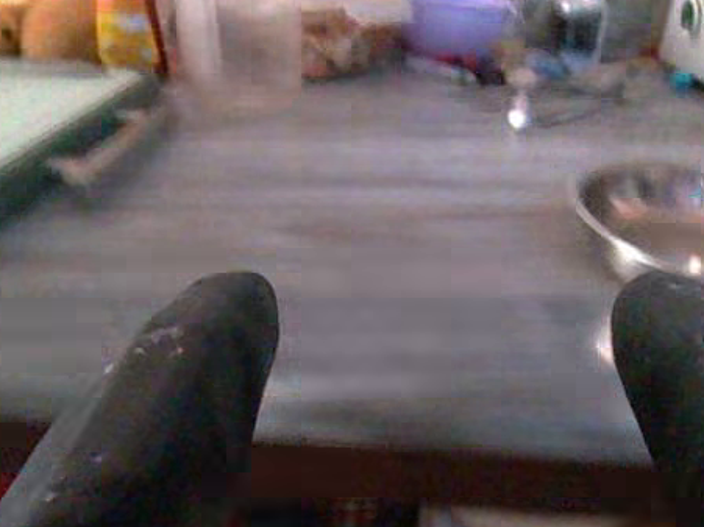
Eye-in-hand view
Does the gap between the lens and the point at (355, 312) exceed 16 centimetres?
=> Yes
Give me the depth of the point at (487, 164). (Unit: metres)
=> ~0.400 metres
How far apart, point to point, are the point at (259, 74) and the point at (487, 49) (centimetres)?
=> ~27.0 centimetres
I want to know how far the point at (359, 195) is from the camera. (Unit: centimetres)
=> ~35.0 centimetres
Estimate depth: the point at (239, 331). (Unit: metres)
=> ~0.087 metres
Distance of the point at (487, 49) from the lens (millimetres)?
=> ~635 millimetres
